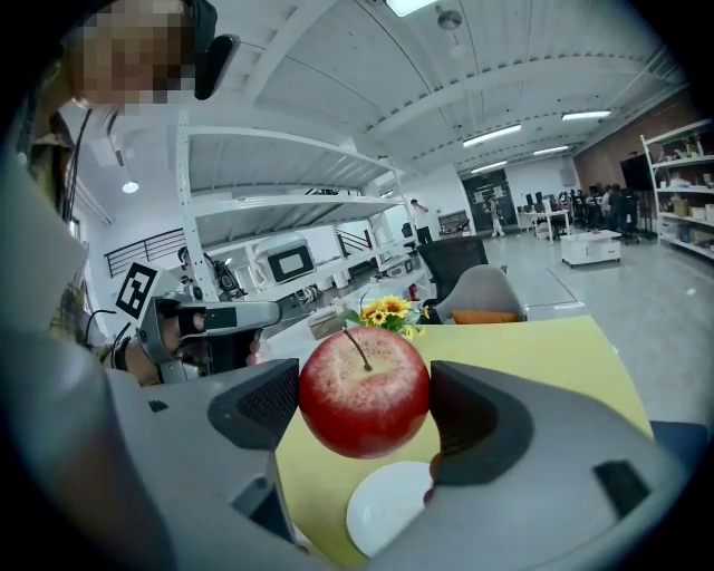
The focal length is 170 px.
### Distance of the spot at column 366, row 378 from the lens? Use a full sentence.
The depth of the spot at column 366, row 378 is 72mm.

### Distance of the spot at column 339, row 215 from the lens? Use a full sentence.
The depth of the spot at column 339, row 215 is 1526mm.

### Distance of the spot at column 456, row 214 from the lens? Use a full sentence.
The depth of the spot at column 456, row 214 is 4188mm.

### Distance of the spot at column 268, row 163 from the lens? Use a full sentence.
The depth of the spot at column 268, row 163 is 932mm.

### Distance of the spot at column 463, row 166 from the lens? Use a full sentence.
The depth of the spot at column 463, row 166 is 4159mm.

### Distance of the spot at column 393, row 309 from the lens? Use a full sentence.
The depth of the spot at column 393, row 309 is 444mm.

